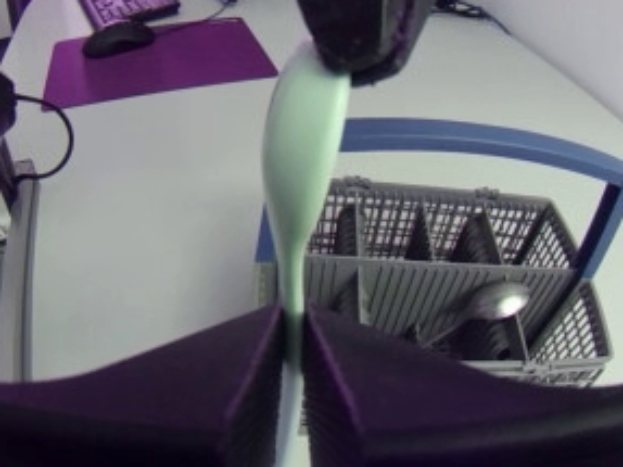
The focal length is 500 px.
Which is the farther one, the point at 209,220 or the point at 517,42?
the point at 517,42

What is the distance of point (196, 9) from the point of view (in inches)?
34.24

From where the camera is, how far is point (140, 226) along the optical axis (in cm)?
46.8

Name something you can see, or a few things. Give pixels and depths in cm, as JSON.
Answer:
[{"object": "basket", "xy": [482, 233], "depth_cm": 35.3}, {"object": "spoon", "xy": [300, 146], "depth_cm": 7.9}]

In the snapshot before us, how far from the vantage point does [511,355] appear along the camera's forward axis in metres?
0.280

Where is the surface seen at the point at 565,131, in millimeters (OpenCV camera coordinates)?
(384, -146, 664)

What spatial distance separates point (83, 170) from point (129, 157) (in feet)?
0.186

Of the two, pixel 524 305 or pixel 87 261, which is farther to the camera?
pixel 87 261

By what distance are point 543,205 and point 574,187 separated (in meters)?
0.266

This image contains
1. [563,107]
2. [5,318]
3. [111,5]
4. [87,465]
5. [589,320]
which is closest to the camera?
[87,465]

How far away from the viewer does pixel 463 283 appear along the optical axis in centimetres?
31.1

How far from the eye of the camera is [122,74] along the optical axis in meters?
0.676

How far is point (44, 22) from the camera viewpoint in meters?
0.820

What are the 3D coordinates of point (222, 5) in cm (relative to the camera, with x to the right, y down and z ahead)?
(-17.6, -44.9, 89.3)

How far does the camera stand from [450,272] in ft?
1.003

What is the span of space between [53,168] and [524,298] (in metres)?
0.505

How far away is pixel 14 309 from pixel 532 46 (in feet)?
3.233

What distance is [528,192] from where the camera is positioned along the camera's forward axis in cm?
55.4
